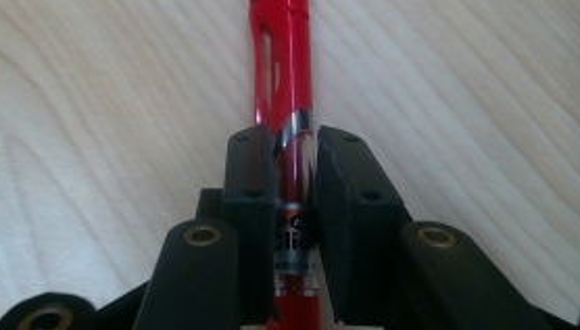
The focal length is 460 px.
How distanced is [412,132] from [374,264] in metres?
0.05

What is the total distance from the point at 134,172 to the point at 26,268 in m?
0.03

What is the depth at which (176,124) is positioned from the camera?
11.5 cm

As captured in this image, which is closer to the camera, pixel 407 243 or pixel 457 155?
pixel 407 243

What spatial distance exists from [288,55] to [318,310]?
0.05m

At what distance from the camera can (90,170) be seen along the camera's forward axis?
0.11m

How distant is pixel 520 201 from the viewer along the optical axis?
0.12 metres

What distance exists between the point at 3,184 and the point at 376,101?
98mm

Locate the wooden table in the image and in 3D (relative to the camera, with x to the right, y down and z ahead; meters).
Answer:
(13, 105), at (-0.073, -0.016, 0.112)

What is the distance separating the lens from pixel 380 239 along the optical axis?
7.7cm

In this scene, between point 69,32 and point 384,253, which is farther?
point 69,32

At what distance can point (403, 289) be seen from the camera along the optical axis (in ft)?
0.24

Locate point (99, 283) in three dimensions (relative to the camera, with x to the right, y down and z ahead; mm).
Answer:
(-44, 27, 103)

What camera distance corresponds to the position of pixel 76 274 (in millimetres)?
103

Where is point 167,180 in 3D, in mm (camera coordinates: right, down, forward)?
(-31, 4, 111)

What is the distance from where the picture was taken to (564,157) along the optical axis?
12.4 centimetres

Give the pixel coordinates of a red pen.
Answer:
(284, 53)

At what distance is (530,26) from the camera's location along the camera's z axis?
0.443ft

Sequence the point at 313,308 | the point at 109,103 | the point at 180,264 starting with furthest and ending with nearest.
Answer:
the point at 109,103
the point at 313,308
the point at 180,264
